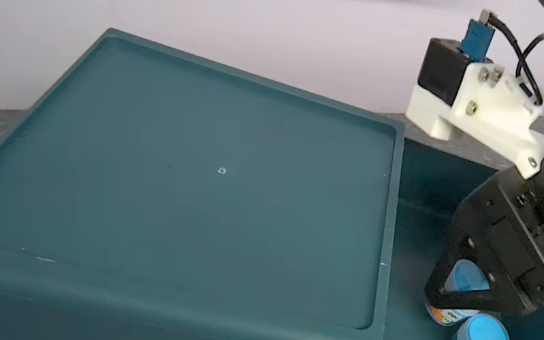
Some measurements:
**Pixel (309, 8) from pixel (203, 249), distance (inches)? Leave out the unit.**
18.5

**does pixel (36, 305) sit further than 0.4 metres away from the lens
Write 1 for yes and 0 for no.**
0

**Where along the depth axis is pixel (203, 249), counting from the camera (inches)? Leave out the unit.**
9.8

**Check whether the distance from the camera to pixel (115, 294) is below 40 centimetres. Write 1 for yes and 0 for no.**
1

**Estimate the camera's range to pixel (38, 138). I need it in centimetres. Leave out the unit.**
28.8

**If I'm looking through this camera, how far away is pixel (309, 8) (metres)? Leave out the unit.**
0.649

